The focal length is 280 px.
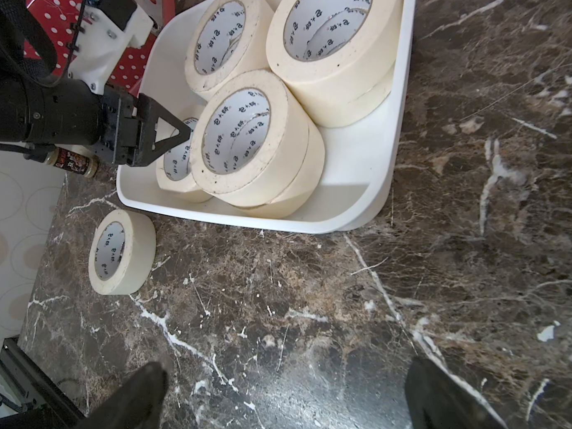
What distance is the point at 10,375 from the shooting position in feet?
1.89

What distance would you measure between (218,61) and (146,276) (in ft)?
0.96

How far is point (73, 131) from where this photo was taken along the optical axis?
25.4cm

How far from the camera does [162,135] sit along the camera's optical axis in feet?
1.07

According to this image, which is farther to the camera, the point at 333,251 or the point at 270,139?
the point at 333,251

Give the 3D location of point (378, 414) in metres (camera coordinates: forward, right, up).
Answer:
(0.216, 0.072, -0.146)

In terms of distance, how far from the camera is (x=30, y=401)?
0.50 meters

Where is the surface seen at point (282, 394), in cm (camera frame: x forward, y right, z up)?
(26.0, -0.3, -15.8)

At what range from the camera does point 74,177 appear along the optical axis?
0.63m

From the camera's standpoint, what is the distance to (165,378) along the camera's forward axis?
34.5cm

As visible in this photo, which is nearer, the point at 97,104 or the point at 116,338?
the point at 97,104

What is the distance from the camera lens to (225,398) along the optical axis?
0.961ft

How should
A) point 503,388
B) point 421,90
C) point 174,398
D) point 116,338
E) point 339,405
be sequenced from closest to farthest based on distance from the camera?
point 503,388 < point 339,405 < point 421,90 < point 174,398 < point 116,338

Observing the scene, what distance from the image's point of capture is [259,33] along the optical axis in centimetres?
26.8

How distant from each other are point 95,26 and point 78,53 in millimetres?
29

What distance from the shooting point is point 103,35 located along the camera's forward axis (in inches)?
10.10

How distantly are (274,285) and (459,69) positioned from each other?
0.25m

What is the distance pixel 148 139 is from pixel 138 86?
0.25 m

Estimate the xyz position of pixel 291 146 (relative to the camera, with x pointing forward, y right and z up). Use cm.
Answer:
(23.1, 0.5, 5.2)

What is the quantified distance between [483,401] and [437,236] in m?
0.11

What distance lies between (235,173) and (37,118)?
165 millimetres

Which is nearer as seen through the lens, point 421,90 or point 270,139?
point 270,139

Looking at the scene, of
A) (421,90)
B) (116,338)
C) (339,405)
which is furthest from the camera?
(116,338)
